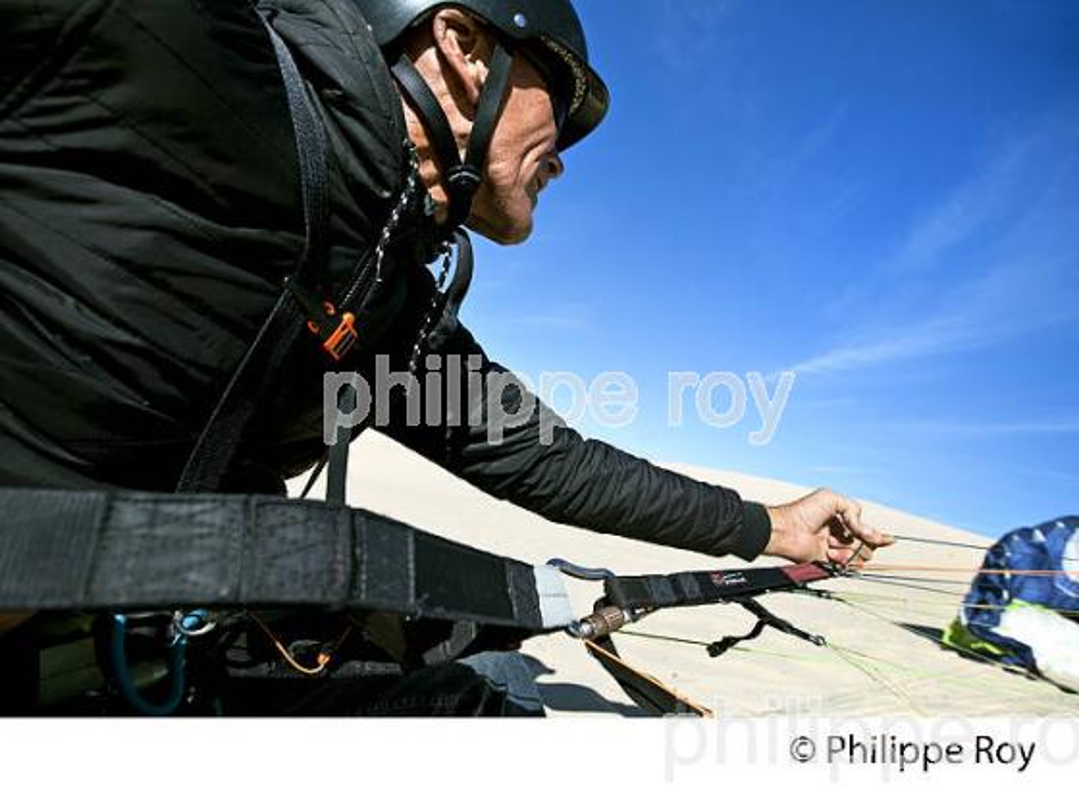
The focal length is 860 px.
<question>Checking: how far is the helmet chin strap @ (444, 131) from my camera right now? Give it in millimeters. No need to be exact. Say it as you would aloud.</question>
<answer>Six hundred ninety-nine millimetres.</answer>
